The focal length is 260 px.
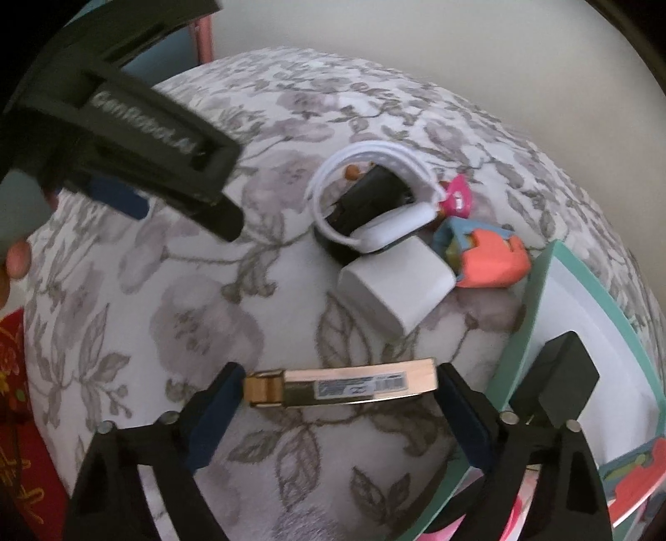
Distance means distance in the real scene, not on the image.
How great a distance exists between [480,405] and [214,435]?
90 mm

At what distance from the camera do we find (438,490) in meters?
0.079

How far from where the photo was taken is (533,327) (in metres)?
0.097

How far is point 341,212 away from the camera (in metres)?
0.122

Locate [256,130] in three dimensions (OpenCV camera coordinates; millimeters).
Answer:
(-82, -164, 210)

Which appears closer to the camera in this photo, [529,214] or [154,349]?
[154,349]

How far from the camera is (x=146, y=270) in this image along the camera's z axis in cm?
13.5

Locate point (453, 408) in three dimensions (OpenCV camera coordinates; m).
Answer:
(0.043, 0.043, 0.082)

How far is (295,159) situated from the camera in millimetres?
187

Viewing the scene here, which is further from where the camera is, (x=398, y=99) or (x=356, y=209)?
(x=398, y=99)

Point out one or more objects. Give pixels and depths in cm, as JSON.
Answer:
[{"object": "floral bedspread", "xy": [208, 316], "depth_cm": 12.6}, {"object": "gold bar-shaped case", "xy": [341, 385], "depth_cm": 9.7}]

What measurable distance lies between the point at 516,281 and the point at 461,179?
0.072 m

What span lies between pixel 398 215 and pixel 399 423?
94mm

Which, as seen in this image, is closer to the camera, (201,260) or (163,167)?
(163,167)

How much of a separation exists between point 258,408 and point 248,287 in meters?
0.065

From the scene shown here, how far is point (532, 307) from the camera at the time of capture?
0.111 metres

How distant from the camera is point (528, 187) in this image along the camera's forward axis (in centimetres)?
19.1

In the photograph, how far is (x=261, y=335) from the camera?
0.124m
